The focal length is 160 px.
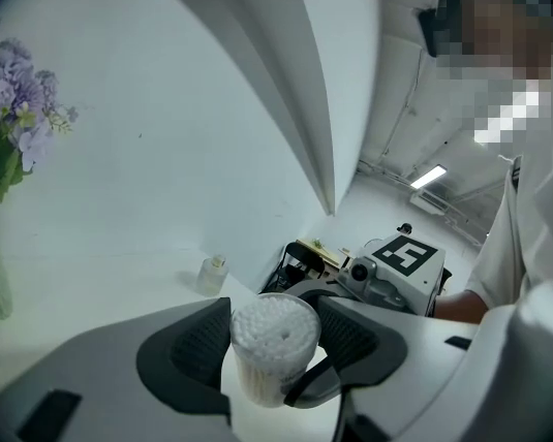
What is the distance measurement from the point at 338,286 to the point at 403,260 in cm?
7.3

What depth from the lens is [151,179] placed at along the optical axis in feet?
0.972

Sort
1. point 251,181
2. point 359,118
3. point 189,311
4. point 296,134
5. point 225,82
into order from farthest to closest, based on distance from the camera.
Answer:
1. point 359,118
2. point 296,134
3. point 251,181
4. point 225,82
5. point 189,311

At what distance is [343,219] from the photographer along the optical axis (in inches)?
167.44

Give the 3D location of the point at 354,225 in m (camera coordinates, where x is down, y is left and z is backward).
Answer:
(0.130, -2.163, -4.121)

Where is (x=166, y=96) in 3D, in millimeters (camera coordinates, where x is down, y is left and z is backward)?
(-260, 227, -233)

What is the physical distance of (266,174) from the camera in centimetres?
71.0

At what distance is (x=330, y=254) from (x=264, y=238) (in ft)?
4.367

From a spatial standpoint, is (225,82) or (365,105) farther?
(365,105)

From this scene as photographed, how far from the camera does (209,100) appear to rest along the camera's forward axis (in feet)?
1.043

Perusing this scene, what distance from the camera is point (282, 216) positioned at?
3.818 ft

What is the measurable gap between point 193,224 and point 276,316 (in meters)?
0.469

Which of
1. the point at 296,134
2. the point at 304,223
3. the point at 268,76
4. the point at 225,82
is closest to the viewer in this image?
the point at 225,82

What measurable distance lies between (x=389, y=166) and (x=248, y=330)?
471.4 cm

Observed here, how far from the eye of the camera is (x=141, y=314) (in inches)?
8.02

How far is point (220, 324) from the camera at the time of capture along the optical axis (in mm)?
76

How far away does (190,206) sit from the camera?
43.3 cm

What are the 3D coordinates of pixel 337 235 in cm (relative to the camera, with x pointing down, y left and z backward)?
(41.8, -169.8, -419.5)

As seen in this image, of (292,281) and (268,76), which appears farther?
(292,281)

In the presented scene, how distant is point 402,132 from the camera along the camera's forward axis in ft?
7.319

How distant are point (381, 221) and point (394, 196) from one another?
0.862m

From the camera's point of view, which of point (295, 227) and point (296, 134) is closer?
point (296, 134)

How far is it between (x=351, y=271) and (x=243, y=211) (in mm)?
597
